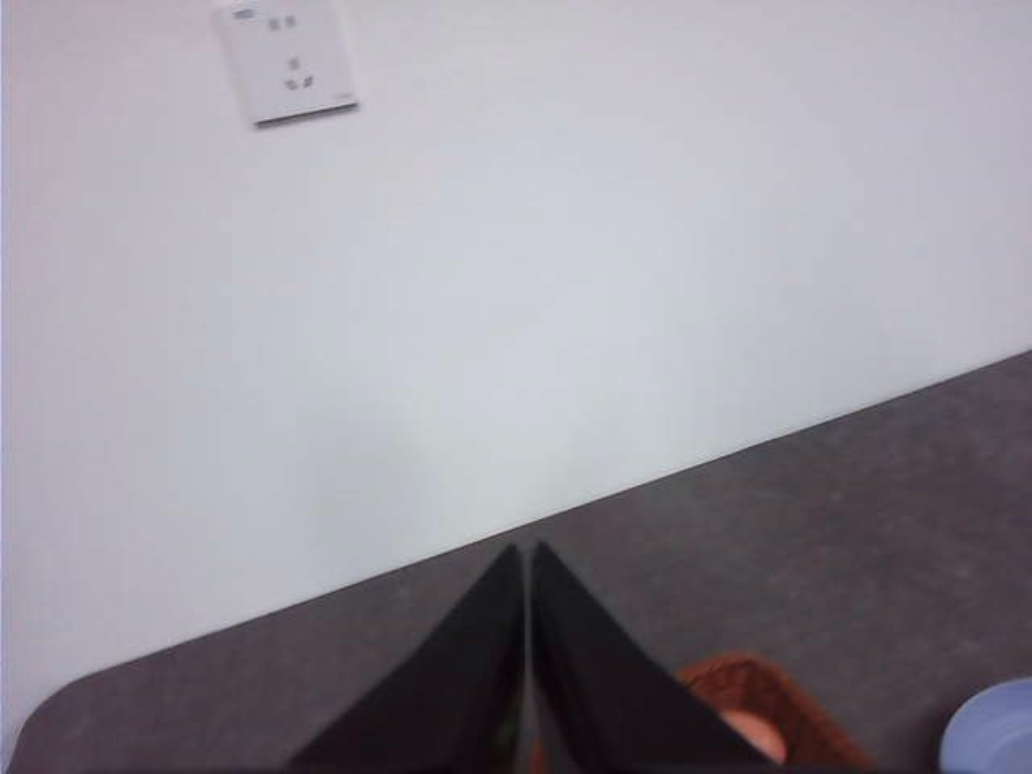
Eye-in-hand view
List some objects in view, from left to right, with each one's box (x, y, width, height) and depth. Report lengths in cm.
1. white wall socket: [216, 0, 142, 124]; 61.7 cm
2. brown basket: [529, 651, 343, 123]; 55.2 cm

